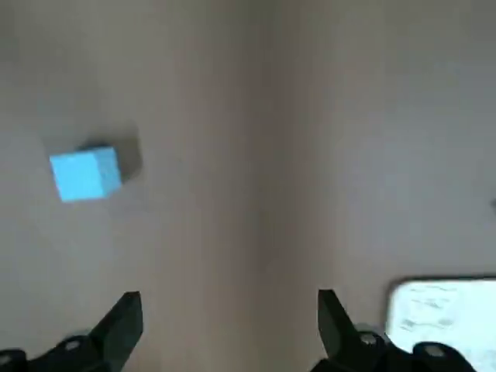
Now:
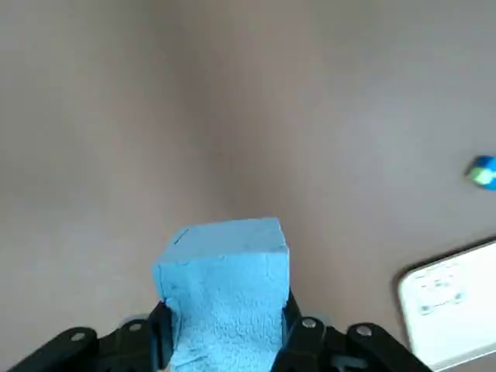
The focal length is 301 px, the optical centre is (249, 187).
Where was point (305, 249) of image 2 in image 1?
[317, 225]
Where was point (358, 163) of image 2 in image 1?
[398, 156]
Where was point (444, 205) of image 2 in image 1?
[464, 227]
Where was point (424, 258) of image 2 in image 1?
[426, 273]
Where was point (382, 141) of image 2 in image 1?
[429, 142]
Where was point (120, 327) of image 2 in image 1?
on the gripper
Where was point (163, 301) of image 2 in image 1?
on the gripper
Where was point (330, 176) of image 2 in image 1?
[367, 160]
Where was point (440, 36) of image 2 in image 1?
out of view
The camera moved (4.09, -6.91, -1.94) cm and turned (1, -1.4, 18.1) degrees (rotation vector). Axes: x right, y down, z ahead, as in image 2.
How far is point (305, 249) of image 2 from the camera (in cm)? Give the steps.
In image 1: (317, 225)
Lens distortion: small
Corrected for the turn = (317, 225) rotated by (-1, 1.4, -18.1) degrees = (334, 206)
Shift in y = 206 - 249 = -43 px
Pixels from centre = 206 - 187 = 19 px
Depth = (focal length * move down - pixels from centre * move ahead) / shift = (301 * (-6.91) - 19 * (-1.94)) / (-43) = (-2079.91 - (-36.86)) / (-43) = -2043.05 / (-43) = 47.5 cm
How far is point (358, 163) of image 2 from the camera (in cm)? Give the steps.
In image 1: (398, 156)
Lens distortion: small
Corrected for the turn = (398, 156) rotated by (-1, 1.4, -18.1) degrees = (390, 115)
Shift in y = 115 - 163 = -48 px
Pixels from centre = 115 - 187 = -72 px
Depth = (focal length * move down - pixels from centre * move ahead) / shift = (301 * (-6.91) - (-72) * (-1.94)) / (-48) = (-2079.91 - 139.68) / (-48) = -2219.59 / (-48) = 46.2 cm
